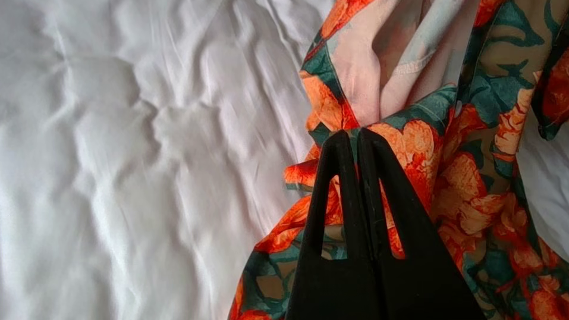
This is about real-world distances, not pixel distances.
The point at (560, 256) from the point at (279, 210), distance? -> Approx. 14.9 inches.
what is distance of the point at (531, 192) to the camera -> Approx. 19.9 inches.
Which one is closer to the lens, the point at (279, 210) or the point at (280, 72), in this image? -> The point at (279, 210).
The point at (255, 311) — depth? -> Approx. 12.1 inches.
